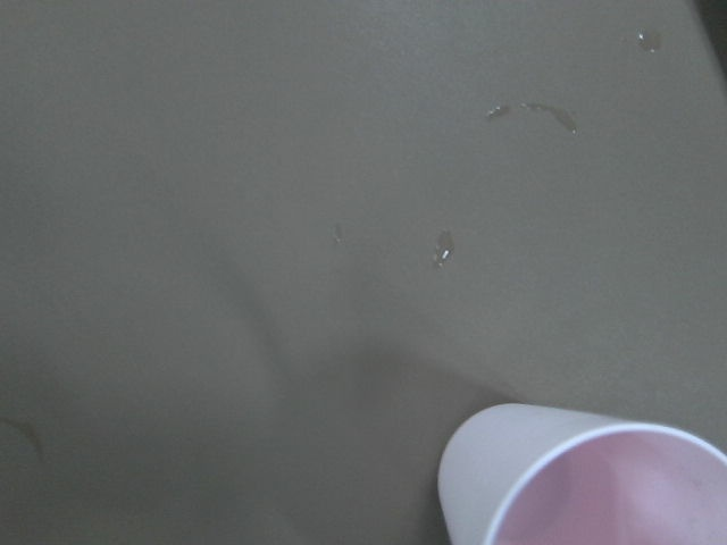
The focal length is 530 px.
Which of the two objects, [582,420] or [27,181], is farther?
[27,181]

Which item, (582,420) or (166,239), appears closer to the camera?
(582,420)

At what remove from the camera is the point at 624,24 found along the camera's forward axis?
0.22 metres

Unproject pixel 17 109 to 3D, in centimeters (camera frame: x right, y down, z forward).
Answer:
(-12.9, -6.2, 19.5)

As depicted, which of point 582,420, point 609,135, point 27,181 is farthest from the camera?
point 609,135

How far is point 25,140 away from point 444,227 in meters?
0.16

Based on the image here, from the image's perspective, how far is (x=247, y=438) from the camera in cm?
19.6

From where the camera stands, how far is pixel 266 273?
0.20 m

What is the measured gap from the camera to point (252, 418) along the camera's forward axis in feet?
0.65

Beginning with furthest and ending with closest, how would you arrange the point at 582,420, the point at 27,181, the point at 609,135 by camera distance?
the point at 609,135 > the point at 27,181 > the point at 582,420

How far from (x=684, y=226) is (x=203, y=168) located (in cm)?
19.6

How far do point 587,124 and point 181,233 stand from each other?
168mm

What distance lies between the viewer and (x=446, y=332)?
0.677 feet

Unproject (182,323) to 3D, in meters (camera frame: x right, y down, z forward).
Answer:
(-0.068, 0.018, 0.196)

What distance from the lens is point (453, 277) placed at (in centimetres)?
20.8

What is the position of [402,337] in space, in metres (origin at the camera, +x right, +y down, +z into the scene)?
(0.015, 0.024, 0.204)

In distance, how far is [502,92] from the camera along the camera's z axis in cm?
21.4

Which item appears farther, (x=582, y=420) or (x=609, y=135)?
(x=609, y=135)

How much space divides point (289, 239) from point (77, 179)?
8.1cm

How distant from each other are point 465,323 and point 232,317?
0.09m

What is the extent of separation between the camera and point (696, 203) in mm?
220

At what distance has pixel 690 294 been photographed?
218mm

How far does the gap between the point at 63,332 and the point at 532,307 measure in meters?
0.18
